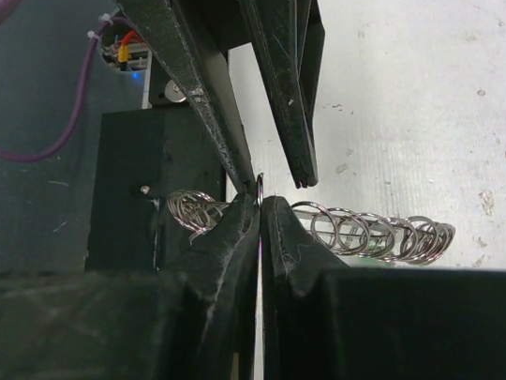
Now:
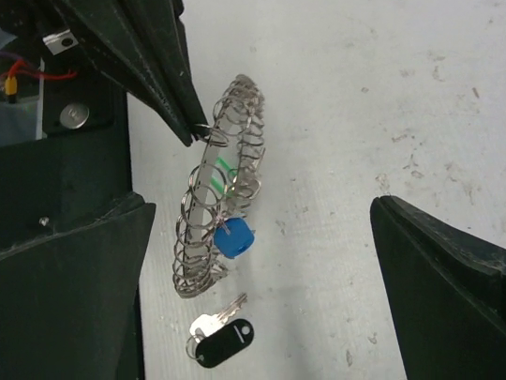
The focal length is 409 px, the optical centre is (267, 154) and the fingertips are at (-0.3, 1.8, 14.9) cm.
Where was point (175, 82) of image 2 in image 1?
[280, 110]
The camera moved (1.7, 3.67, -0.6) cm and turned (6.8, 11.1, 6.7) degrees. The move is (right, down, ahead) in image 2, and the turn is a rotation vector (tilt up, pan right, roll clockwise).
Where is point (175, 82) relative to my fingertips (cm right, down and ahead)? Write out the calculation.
In image 1: (280, 110)
Lens distortion: small
With the camera's turn undone = (280, 110) rotated by (-6.8, -11.1, -6.7) degrees = (198, 162)
Disparity in y = 162 - 82 = 80 px
Pixels from centre = 162 - 154 = 8 px
Depth = (focal length × move down - pixels from centre × move ahead) / disparity = (409 × 3.67 - 8 × (-0.6)) / 80 = (1501.03 - (-4.8)) / 80 = 1505.83 / 80 = 18.8 cm
Right of the camera = (x - centre x) × depth / focal length = (175 - 267) × 18.8 / 409 = -4.2 cm
Down from the camera = (y - centre y) × depth / focal length = (82 - 154) × 18.8 / 409 = -3.3 cm
From the fingertips = (right, down, depth) - fingertips = (-4.2, -3.3, 18.8) - (-0.3, 1.8, 14.9) = (-3.9, -5.1, 3.9) cm
Would closing now pinch that exact spot? no
